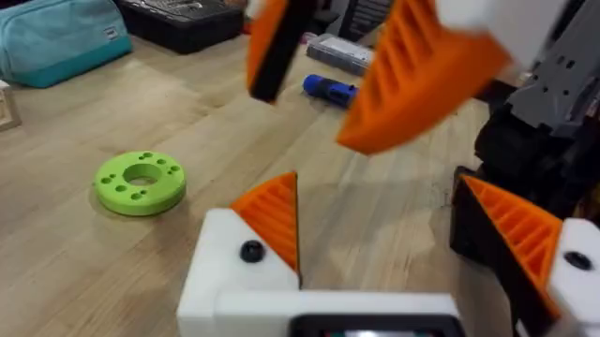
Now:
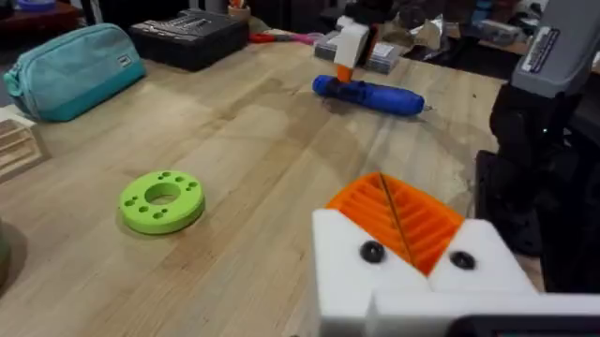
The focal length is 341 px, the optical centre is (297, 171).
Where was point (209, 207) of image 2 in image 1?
[190, 193]
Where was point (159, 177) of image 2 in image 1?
[140, 157]
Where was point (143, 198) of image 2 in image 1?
[122, 177]
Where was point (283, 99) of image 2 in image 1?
hidden
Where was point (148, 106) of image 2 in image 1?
[132, 83]
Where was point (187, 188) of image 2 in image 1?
[169, 172]
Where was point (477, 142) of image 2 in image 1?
[456, 158]
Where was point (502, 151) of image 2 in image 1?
[483, 167]
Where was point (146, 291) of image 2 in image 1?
[117, 274]
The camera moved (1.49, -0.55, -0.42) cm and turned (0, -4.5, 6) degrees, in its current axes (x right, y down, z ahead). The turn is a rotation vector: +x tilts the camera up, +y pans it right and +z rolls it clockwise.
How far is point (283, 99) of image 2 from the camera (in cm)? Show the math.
Same point in image 1: hidden, so can't triangulate
Depth ≈ 64.1 cm
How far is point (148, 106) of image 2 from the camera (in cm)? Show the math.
Same point in image 1: (132, 83)
Lens distortion: small
Corrected for the turn = (132, 83) rotated by (0, 4.5, -6) degrees = (156, 102)
Disparity in x = 156 − 148 = 8 px, too small to triangulate
Depth ≈ 57.3 cm
